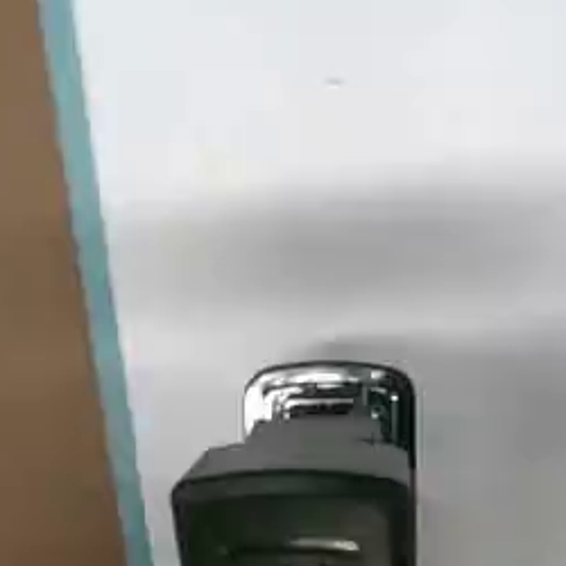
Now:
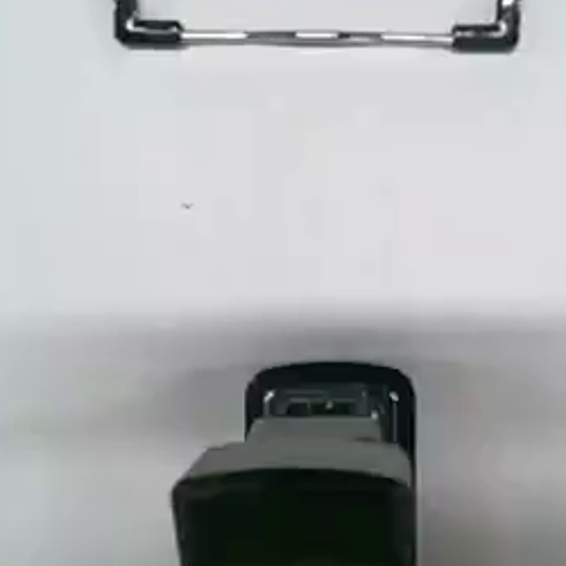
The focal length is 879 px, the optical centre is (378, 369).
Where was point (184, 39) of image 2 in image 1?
out of view
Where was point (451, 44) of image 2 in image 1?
out of view
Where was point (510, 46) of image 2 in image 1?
out of view
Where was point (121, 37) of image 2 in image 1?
out of view
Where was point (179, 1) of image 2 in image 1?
out of view
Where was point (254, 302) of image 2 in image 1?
[399, 160]
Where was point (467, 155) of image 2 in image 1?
out of view
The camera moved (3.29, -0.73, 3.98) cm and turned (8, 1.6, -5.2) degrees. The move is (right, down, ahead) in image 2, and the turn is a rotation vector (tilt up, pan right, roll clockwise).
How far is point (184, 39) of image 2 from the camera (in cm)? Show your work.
Same point in image 1: out of view, so can't triangulate
Depth ≈ 20.9 cm
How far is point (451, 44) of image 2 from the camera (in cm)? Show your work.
Same point in image 1: out of view, so can't triangulate
Depth ≈ 20.9 cm
